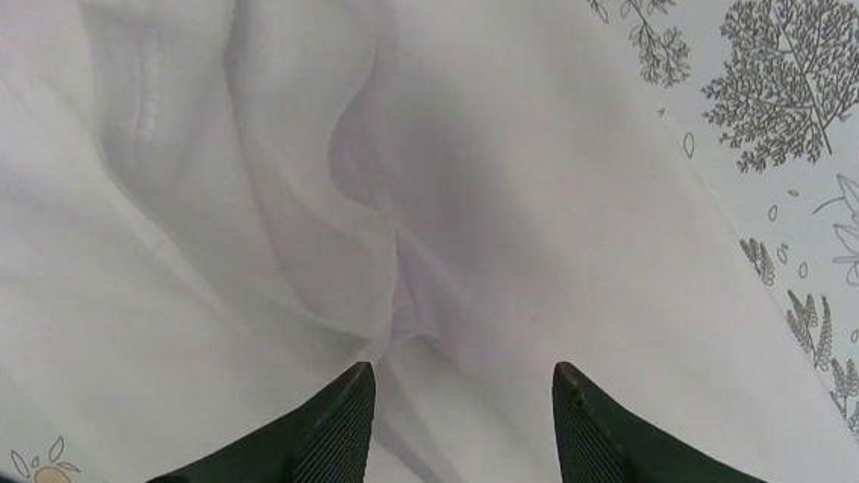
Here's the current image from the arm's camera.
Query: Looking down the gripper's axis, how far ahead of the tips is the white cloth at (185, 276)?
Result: 5.3 centimeters from the fingertips.
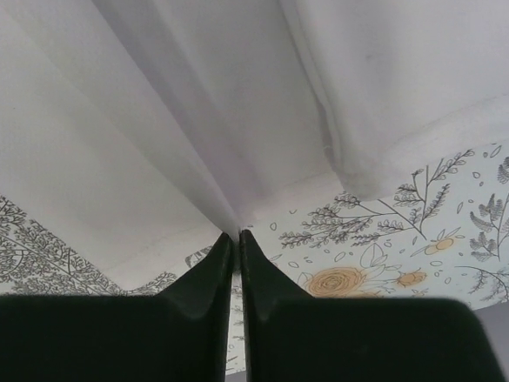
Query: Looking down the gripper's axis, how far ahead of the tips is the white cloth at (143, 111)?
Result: 2.0 centimeters from the fingertips.
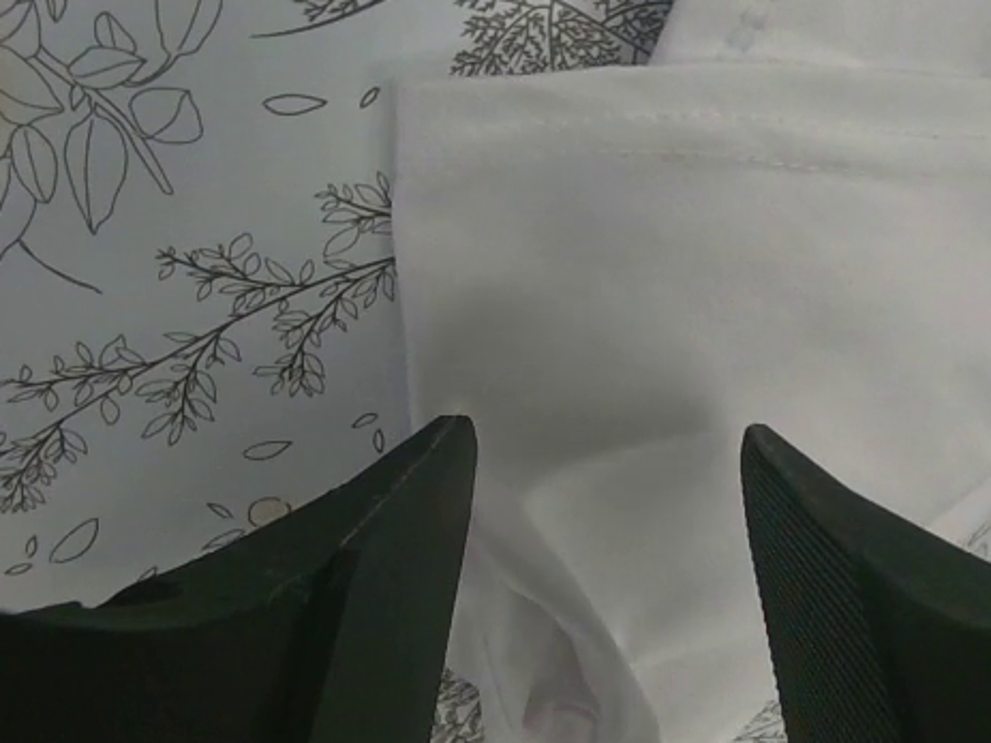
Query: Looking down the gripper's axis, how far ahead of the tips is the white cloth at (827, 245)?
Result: 2.8 centimeters from the fingertips.
